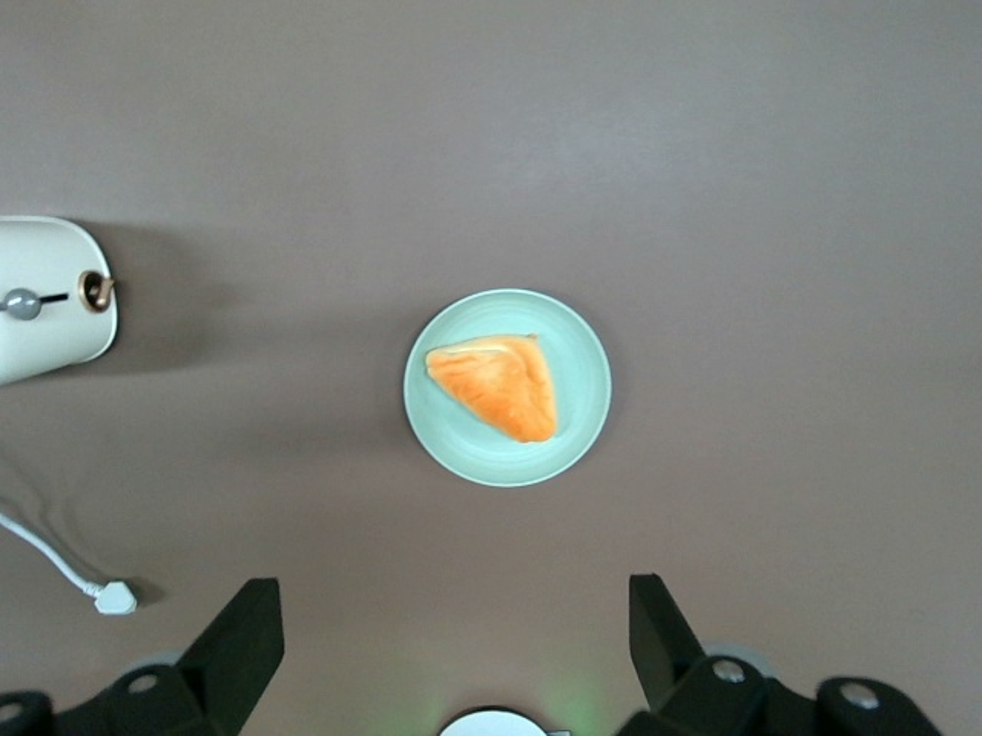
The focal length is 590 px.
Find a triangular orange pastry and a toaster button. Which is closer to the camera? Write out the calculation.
Triangular orange pastry: pixel (494, 387), depth ≈ 54.9 cm
Toaster button: pixel (22, 304), depth ≈ 42.9 cm
Comparison: 42.9 < 54.9
Closer to the camera: toaster button
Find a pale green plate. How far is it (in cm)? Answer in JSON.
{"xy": [583, 402], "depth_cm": 58.9}
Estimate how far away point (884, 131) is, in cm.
54.1
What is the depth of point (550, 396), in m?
0.574
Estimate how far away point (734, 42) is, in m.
0.523
